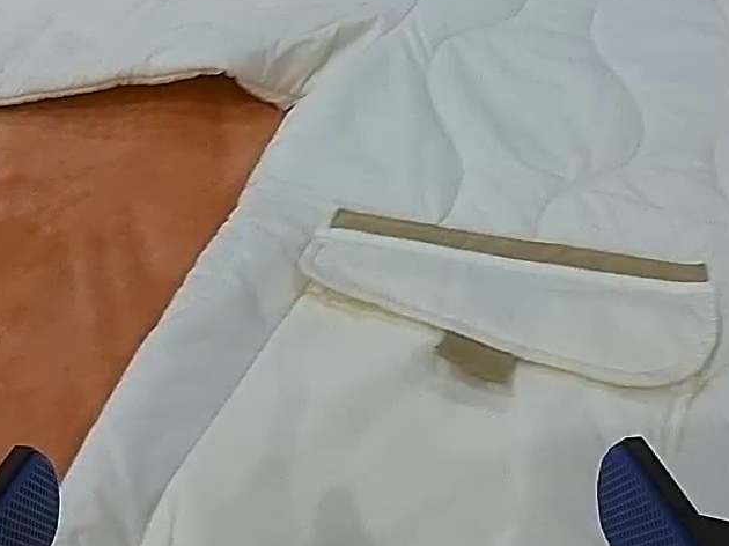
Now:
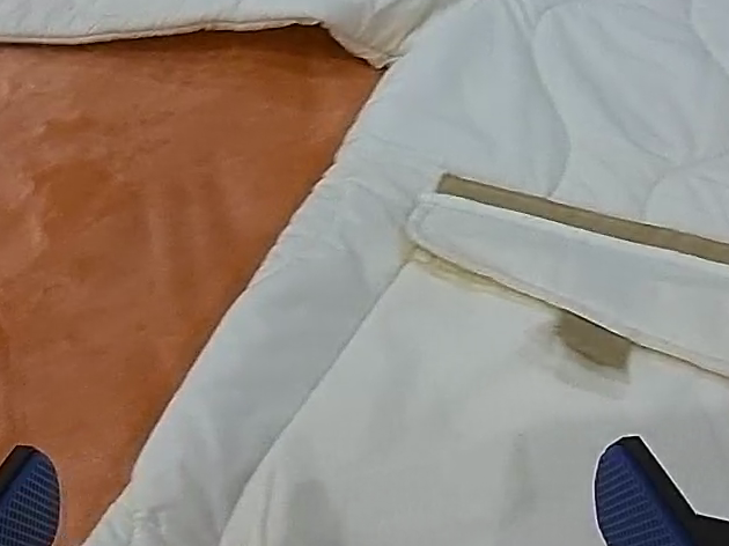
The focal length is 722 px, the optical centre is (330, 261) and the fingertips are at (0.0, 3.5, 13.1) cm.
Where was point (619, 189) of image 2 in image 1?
[510, 210]
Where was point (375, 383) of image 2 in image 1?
[270, 410]
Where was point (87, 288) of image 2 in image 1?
[18, 335]
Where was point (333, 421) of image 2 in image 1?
[232, 447]
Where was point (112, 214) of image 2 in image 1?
[40, 265]
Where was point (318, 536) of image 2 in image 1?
out of view
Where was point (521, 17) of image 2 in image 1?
[417, 51]
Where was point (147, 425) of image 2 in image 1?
[72, 456]
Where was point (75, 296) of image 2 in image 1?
[8, 342]
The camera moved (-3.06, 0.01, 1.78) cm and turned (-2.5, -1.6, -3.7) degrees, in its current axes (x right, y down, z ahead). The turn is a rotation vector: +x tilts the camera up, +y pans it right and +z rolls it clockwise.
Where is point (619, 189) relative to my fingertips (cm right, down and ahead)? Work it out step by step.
Same point in image 1: (510, 210)
Lens distortion: too large to triangulate
Depth ≈ 26.9 cm
Right of the camera ≈ 11.5 cm
Down from the camera ≈ -2.9 cm
Offset = (right, down, depth) - fingertips = (11.5, -2.9, 26.9) - (0.0, 3.5, 13.1) = (11.5, -6.4, 13.8) cm
Is that point where the fingertips would close? no
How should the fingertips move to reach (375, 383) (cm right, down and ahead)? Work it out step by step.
Same point in image 1: (270, 410)
Lens distortion: small
Without the rotation = (270, 410) rotated by (2.5, 1.6, 3.7) degrees = (282, 374)
Parallax in x = 282 - 375 = -93 px
Pixels from centre = 282 - 330 = -48 px
Depth = (focal length * move right - pixels from centre * move ahead) / parallax = (722 * (-3.06) - (-48) * 1.78) / (-93) = (-2209.32 - (-85.44)) / (-93) = -2123.88 / (-93) = 22.8 cm
Right of the camera = (x - centre x) * depth / focal length = (375 - 330) * 22.8 / 722 = 1.4 cm
Down from the camera = (y - centre y) * depth / focal length = (383 - 261) * 22.8 / 722 = 3.9 cm
Offset = (right, down, depth) - fingertips = (1.4, 3.9, 22.8) - (0.0, 3.5, 13.1) = (1.4, 0.4, 9.7) cm
Is that point where the fingertips would close? no
